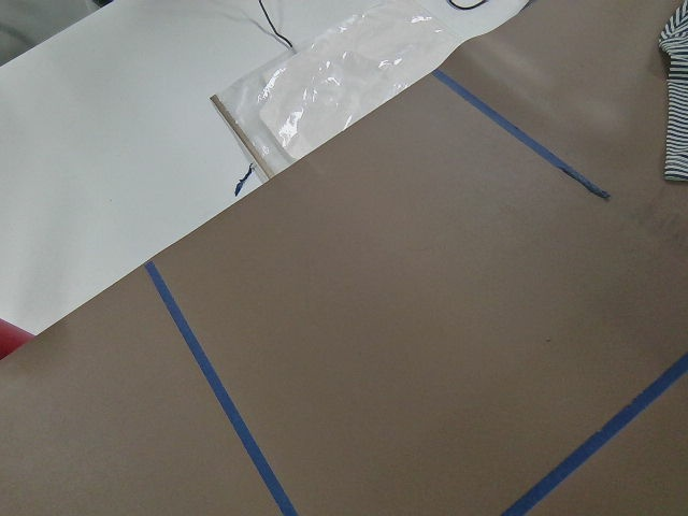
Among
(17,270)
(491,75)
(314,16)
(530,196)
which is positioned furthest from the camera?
(314,16)

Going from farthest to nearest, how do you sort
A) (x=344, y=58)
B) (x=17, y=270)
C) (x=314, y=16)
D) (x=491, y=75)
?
(x=314, y=16), (x=344, y=58), (x=17, y=270), (x=491, y=75)

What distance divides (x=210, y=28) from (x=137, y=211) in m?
0.386

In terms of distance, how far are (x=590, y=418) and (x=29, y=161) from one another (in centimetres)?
86.8

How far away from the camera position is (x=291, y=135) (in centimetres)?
73.3

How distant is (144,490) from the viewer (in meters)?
0.434

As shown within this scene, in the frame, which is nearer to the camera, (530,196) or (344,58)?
(530,196)

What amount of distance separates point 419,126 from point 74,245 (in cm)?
50.8

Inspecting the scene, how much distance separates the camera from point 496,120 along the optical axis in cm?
55.3

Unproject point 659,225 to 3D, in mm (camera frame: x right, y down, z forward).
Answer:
(293, -33, 464)

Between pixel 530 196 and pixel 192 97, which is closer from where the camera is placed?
pixel 530 196

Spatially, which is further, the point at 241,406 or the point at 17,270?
the point at 17,270

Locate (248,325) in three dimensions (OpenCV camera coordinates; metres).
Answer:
(-0.094, 0.063, 0.490)

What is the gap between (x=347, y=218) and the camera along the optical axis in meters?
0.528

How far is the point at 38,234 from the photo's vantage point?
73.3 centimetres

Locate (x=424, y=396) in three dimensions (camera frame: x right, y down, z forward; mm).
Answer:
(68, 116, 430)

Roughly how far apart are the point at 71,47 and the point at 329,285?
2.594ft

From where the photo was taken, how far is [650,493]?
0.367m

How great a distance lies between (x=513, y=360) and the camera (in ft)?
1.413

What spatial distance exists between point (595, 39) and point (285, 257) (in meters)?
0.443

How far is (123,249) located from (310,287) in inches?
13.32

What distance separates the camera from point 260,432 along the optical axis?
0.439 m

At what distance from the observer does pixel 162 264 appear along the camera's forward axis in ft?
1.774
